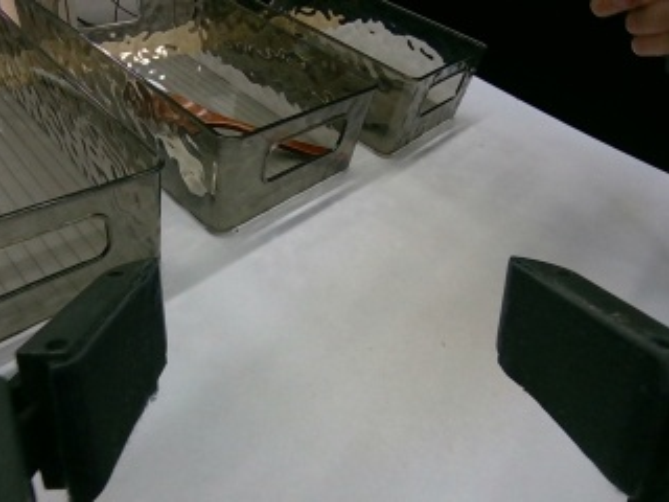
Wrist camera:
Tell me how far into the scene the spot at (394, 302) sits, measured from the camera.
I'd say 297 mm.
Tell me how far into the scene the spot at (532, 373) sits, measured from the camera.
I'd say 92 mm.
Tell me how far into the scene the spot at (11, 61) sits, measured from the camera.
I'd say 312 mm.
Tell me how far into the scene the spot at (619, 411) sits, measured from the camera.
I'd say 74 mm.
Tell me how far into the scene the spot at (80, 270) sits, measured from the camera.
I'd say 215 mm.
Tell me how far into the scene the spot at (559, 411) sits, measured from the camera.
I'd say 86 mm.
